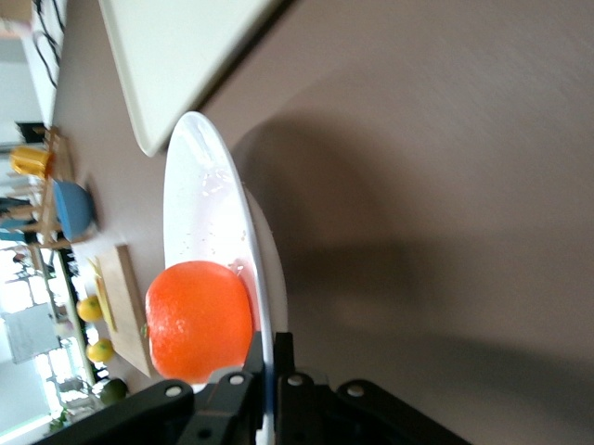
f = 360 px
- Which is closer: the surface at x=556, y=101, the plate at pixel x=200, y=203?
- the surface at x=556, y=101
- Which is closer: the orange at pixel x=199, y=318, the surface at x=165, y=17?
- the orange at pixel x=199, y=318
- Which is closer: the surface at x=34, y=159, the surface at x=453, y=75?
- the surface at x=453, y=75
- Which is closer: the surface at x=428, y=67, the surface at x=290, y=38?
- the surface at x=428, y=67
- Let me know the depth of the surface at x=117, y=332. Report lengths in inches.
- 30.6 inches
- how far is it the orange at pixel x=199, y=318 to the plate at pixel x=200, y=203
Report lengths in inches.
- 3.7 inches
